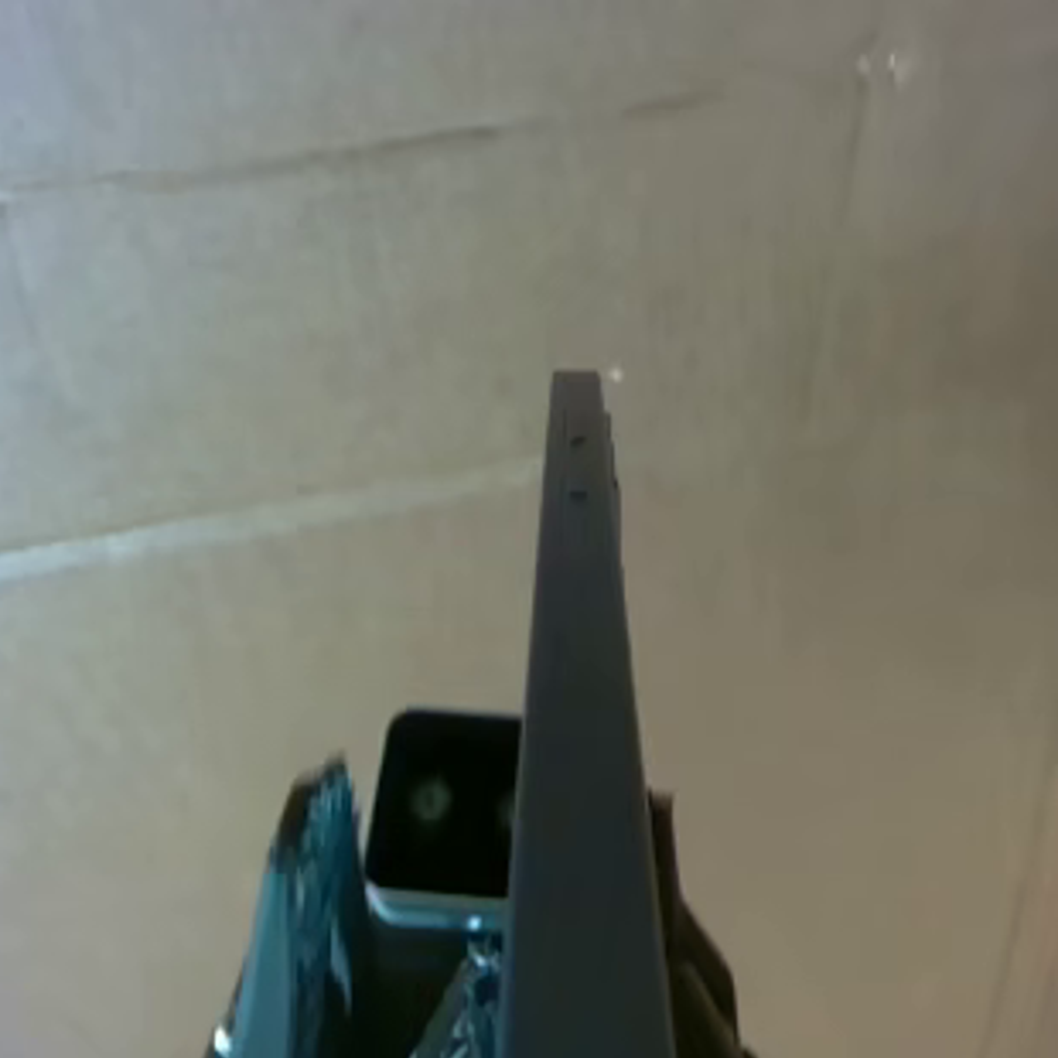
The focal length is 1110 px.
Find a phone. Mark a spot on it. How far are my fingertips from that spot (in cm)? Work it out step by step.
Where the fingertips would meet: pixel (612, 1016), depth ≈ 9.5 cm
Phone: pixel (445, 790), depth ≈ 23.6 cm
Ahead = object depth - fingertip depth = 23.6 - 9.5 = 14.1 cm
Right of the fingertips ≈ -3.6 cm
Down from the fingertips ≈ 0.3 cm
Straight-line distance = sqrt(ahead^2 + right^2 + down^2) = sqrt(14.1^2 + (-3.6)^2 + 0.3^2) = 14.6 cm
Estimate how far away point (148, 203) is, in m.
0.37
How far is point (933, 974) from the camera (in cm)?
76.9
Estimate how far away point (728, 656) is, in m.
0.54
